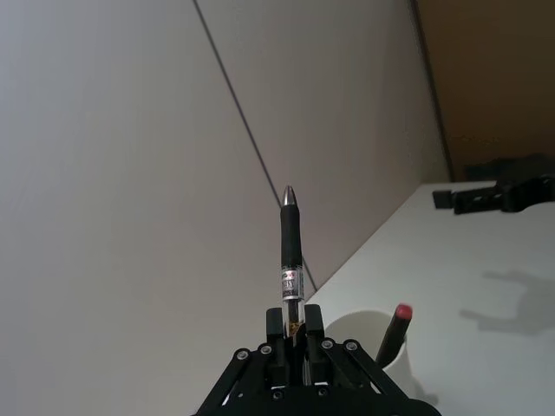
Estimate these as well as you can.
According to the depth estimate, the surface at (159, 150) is 0.415 meters from the camera.
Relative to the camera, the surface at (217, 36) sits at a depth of 0.449 meters.
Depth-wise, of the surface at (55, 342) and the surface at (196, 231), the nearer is the surface at (55, 342).
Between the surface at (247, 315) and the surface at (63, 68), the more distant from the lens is the surface at (247, 315).
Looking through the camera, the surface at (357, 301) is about 0.501 meters away.
